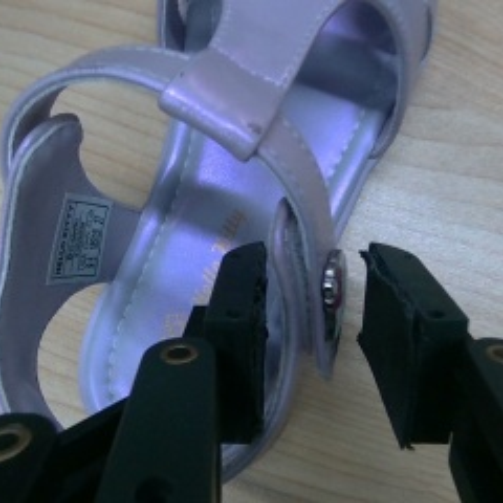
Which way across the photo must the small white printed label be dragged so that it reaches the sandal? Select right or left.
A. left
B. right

B. right

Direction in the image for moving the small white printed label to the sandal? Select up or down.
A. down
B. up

B. up

